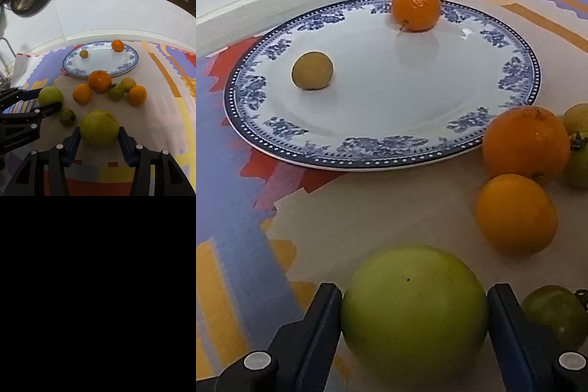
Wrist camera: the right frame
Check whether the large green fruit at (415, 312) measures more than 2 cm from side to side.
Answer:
yes
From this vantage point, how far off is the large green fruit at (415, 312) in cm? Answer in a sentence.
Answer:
It's about 10.0 cm away.
